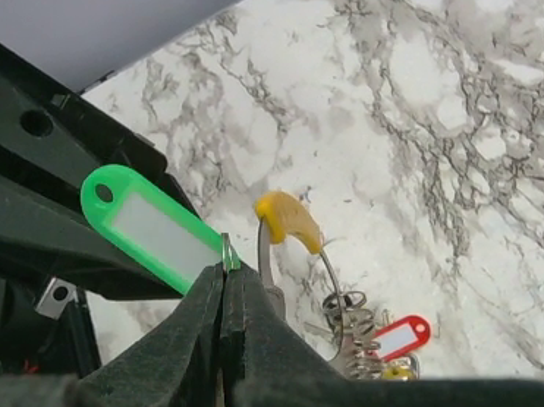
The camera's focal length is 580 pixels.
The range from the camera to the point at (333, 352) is 0.417 metres.
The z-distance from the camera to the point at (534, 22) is 0.486 metres.
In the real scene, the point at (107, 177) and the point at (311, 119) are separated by 0.375 metres, point to point.
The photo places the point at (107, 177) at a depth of 0.153 metres.
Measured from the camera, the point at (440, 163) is 0.457 metres away.
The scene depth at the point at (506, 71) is 0.474 metres.
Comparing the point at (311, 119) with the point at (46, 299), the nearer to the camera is the point at (46, 299).
